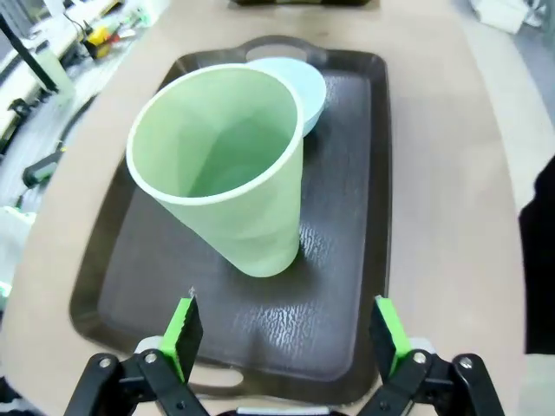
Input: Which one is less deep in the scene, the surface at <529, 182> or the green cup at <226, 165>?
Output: The green cup at <226, 165>
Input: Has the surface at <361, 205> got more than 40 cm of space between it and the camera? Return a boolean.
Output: False
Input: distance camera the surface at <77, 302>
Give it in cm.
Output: 26 cm
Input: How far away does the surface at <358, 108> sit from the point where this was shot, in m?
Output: 0.34 m
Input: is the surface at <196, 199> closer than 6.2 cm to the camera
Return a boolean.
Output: False
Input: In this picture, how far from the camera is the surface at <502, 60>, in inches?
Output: 63 in
